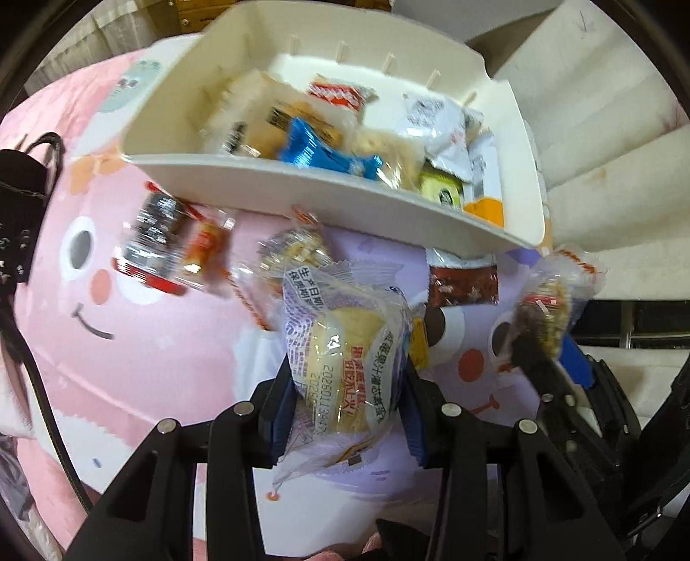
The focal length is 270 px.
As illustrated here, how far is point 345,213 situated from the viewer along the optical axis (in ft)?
0.59

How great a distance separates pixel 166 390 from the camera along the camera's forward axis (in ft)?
0.58

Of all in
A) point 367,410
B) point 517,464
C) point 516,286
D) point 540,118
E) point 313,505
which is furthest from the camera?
point 540,118

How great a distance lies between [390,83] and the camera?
0.24 meters

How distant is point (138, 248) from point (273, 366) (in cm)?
16.1

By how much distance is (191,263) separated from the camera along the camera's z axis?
0.17 meters

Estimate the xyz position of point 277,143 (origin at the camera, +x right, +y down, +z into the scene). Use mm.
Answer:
(-46, -103, 159)

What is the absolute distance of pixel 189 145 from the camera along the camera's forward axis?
190mm

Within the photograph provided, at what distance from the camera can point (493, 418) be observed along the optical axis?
22.9 cm

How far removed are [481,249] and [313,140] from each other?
0.493ft

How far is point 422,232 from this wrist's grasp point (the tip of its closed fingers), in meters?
0.11

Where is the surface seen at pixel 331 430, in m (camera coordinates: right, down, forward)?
(-0.005, 0.050, 0.088)

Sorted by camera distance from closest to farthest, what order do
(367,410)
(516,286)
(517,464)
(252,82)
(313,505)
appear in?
(517,464), (367,410), (252,82), (313,505), (516,286)

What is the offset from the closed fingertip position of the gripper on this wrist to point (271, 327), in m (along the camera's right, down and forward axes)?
(-0.056, -0.008, 0.069)

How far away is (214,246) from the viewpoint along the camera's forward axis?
185 millimetres

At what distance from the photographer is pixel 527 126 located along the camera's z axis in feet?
0.98

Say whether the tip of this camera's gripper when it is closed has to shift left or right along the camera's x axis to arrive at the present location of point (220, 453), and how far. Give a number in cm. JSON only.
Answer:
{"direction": "left", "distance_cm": 3.3}

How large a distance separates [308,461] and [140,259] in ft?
0.69

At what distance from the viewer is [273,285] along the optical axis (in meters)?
0.18

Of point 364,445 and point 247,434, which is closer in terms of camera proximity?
point 247,434

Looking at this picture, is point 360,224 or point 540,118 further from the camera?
point 540,118

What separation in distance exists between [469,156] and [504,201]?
0.186 feet

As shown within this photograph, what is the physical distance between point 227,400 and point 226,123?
0.21 m

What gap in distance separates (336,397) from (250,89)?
0.22m

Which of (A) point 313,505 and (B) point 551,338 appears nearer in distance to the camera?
(B) point 551,338

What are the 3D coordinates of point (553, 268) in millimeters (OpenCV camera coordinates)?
(124, -14, 121)

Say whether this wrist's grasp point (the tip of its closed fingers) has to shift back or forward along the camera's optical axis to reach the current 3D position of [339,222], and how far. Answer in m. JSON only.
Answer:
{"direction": "forward", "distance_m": 0.068}
